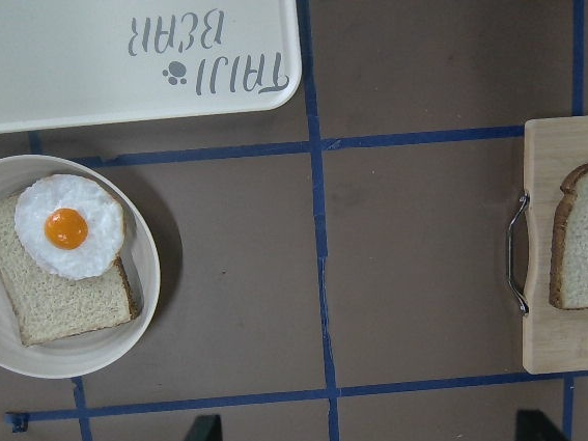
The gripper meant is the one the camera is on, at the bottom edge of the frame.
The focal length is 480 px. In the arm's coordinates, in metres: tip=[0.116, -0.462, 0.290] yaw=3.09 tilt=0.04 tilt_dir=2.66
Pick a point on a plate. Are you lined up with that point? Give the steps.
Plate: at (80, 355)
Where the gripper would land: (333, 271)
Gap right in the image ≈ -0.234 m
Gap up in the image ≈ -0.070 m
Image right, in the arm's axes = (cos(yaw), sin(yaw)) = (cos(3.09), sin(3.09)) = (-0.999, 0.052)
Image up, in the arm's axes = (-sin(yaw), cos(yaw)) = (-0.052, -0.999)
Move = gap right * image right + gap up * image up = -0.234 * (-0.999, 0.052) + (-0.070) * (-0.052, -0.999) = (0.237, 0.058) m
Target = tip + move = (0.116, -0.462) + (0.237, 0.058) = (0.353, -0.404) m
Distance to move = sqrt(0.237^2 + 0.058^2) = 0.244 m
Lined up (within 0.02 m)? 0.244 >= 0.02, so no
